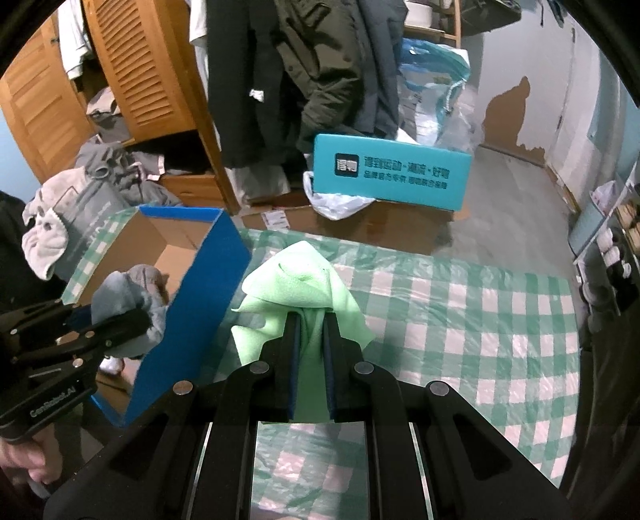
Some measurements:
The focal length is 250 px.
In camera coordinates, the tabletop near x=459, y=320 has a depth of 12in.
Straight-line distance, the tabletop near x=459, y=320 to the spot at x=307, y=216: 22in.
For the light green cloth near x=296, y=284 versus the spot at x=246, y=162, closer to the camera is the light green cloth near x=296, y=284.
In camera coordinates, the spot at x=307, y=216 has a depth of 30in.
Comparing how far the spot at x=131, y=365 and the spot at x=390, y=383 are from the camera, the nearer is the spot at x=390, y=383.
As for the spot at x=338, y=177 and the spot at x=361, y=257, the farther away is the spot at x=338, y=177.
The spot at x=229, y=307 sits 13in from the camera.
